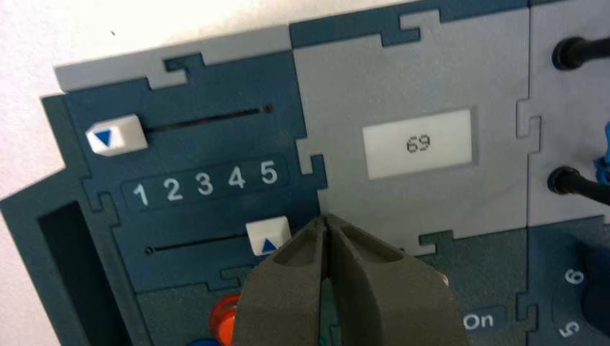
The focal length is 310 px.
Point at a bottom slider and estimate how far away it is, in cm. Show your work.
Location: (268, 237)
Edges: (249, 240), (290, 232)
Span in the image = √((290 - 249)² + (240 - 232)²) = 42 px
True span ≈ 2.0 cm
Depth = focal length × true span / span in the image = 310 × 2.0 / 42 = 14.8 cm
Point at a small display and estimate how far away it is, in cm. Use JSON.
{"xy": [417, 144], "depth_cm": 14.1}
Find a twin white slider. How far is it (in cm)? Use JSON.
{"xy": [116, 135], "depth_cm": 12.1}
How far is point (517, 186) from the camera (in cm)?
14.6
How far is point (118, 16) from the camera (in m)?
0.137
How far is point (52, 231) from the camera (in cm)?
15.2
